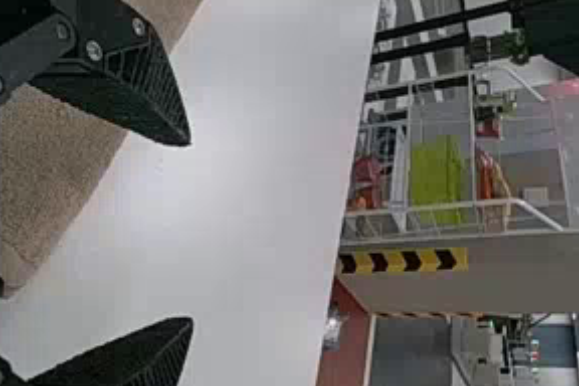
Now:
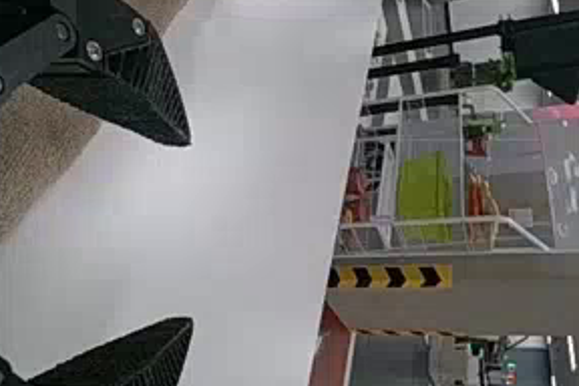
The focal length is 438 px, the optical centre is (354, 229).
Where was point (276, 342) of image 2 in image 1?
[282, 337]
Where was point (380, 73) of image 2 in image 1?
[391, 56]
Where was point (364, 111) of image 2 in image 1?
[374, 97]
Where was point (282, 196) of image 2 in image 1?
[283, 200]
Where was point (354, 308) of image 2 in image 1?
[372, 292]
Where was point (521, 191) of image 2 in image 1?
[537, 170]
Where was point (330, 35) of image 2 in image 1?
[327, 36]
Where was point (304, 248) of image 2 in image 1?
[307, 247]
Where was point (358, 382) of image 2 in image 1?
[380, 364]
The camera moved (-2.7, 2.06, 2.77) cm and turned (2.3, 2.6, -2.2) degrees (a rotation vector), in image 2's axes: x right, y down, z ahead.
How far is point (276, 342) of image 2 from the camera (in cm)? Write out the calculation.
In image 1: (282, 337)
Lens distortion: small
Corrected for the turn = (282, 337) rotated by (-2.3, -2.6, 2.2) degrees = (256, 354)
Disparity in x = 256 - 276 = -20 px
Pixels from centre = 256 - 354 = -98 px
Depth = (focal length * move right - pixels from centre * move ahead) / disparity = (438 * (-2.7) - (-98) * 2.77) / (-20) = (-1182.6 - (-271.46)) / (-20) = -911.14 / (-20) = 45.6 cm
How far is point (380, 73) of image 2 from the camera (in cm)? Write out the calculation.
In image 1: (391, 56)
Lens distortion: small
Corrected for the turn = (391, 56) rotated by (-2.3, -2.6, 2.2) degrees = (377, 78)
Disparity in y = 78 - 73 = 5 px, too small to triangulate
Depth by eye ~ 253.8 cm
